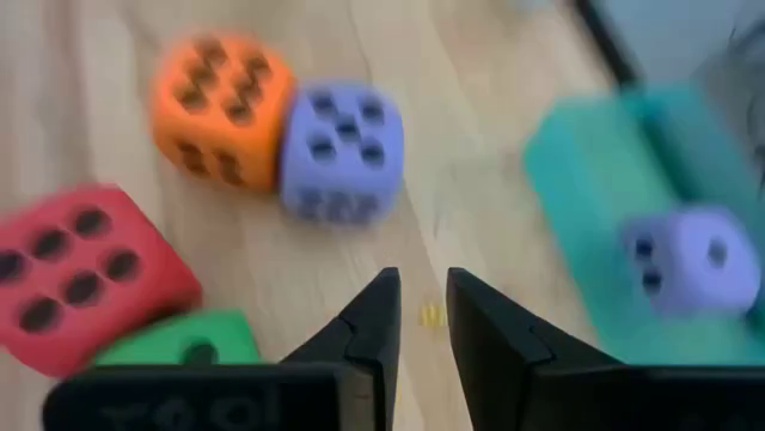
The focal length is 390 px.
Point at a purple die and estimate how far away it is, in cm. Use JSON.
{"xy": [343, 139], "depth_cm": 25.0}
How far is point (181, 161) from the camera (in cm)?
27.4
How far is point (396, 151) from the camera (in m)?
0.261
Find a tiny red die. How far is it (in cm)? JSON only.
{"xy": [97, 277], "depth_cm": 18.9}
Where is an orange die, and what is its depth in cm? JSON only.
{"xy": [224, 85], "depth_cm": 24.1}
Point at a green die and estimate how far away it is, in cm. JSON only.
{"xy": [203, 339], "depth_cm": 19.1}
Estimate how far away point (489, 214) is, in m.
0.351
